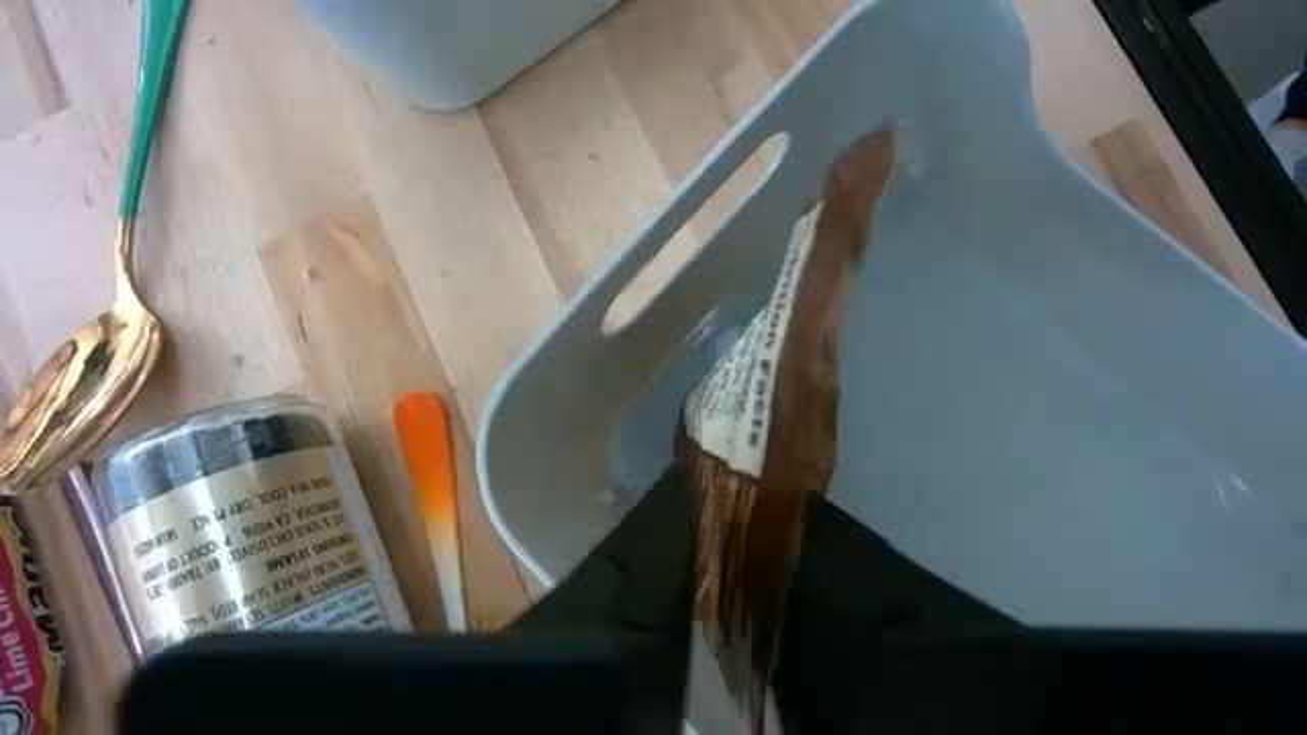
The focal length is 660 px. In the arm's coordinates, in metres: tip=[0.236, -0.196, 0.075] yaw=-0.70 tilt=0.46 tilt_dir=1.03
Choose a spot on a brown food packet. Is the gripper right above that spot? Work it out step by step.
Brown food packet: at (787, 388)
Spot straight below the gripper: (717, 470)
Offset right in the picture ≈ 0.009 m
Offset up in the picture ≈ 0.014 m
Picture right, in the arm's axes = (cos(yaw), sin(yaw)) = (cos(-0.70), sin(-0.70)) = (0.765, -0.644)
Picture up, in the arm's axes = (-sin(yaw), cos(yaw)) = (0.644, 0.765)
Move = offset right × picture right + offset up × picture up = 0.009 × (0.765, -0.644) + 0.014 × (0.644, 0.765) = (0.016, 0.005) m
Target = tip + move = (0.236, -0.196) + (0.016, 0.005) = (0.252, -0.191) m
Length of the move = √(0.016² + 0.005²) = 0.017 m
Lined up (within 0.02 m)? 0.017 < 0.02, so yes
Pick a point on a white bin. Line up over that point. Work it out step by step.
White bin: at (1022, 388)
Spot straight below the gripper: (717, 470)
Offset right in the picture ≈ 0.088 m
Offset up in the picture ≈ 0.023 m
Picture right, in the arm's axes = (cos(yaw), sin(yaw)) = (cos(-0.70), sin(-0.70)) = (0.765, -0.644)
Picture up, in the arm's axes = (-sin(yaw), cos(yaw)) = (0.644, 0.765)
Move = offset right × picture right + offset up × picture up = 0.088 × (0.765, -0.644) + 0.023 × (0.644, 0.765) = (0.082, -0.039) m
Target = tip + move = (0.236, -0.196) + (0.082, -0.039) = (0.318, -0.235) m
Length of the move = √(0.082² + (-0.039)²) = 0.091 m
Already lined up (within 0.02 m)? 0.091 ≥ 0.02, so no
